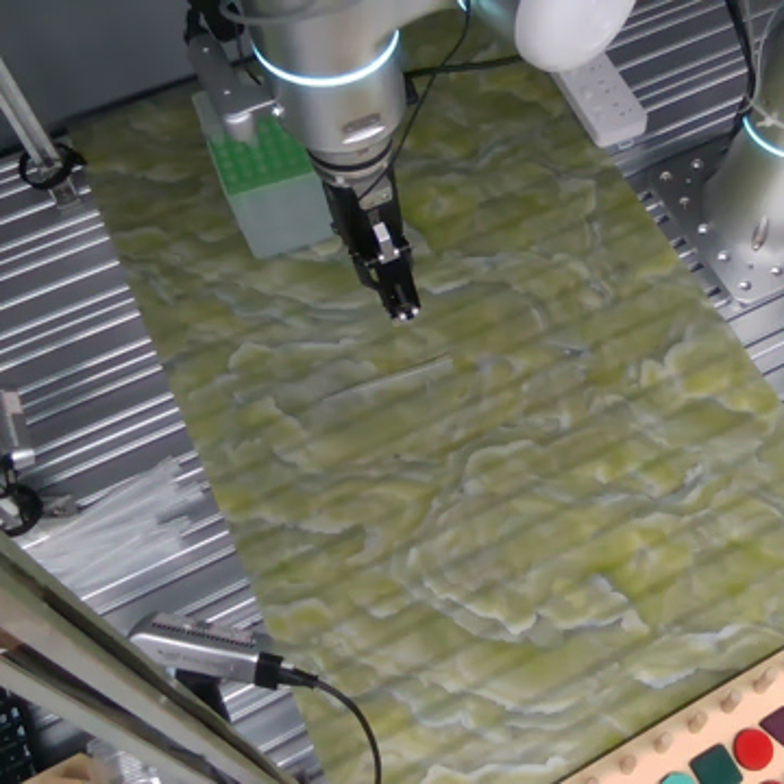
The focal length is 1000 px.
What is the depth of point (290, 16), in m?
0.63
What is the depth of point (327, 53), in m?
0.66
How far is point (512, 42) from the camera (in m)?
0.65
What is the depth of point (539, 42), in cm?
62.8
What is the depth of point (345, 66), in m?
0.67
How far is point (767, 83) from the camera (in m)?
1.03
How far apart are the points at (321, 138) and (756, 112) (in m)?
0.53
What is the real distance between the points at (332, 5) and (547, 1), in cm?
13.6
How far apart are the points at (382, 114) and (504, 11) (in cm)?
14.2
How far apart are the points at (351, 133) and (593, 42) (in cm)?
19.1
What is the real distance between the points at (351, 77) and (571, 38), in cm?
15.8
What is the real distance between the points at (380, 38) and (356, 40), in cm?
2.2
